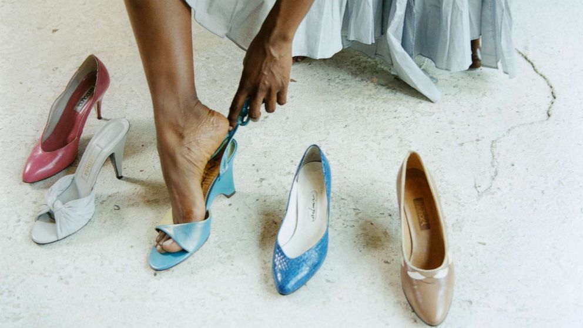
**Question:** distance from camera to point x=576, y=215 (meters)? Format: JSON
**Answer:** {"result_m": 1.142}

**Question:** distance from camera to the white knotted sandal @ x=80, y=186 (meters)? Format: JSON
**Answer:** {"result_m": 1.179}

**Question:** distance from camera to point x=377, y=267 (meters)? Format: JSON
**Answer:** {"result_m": 1.095}

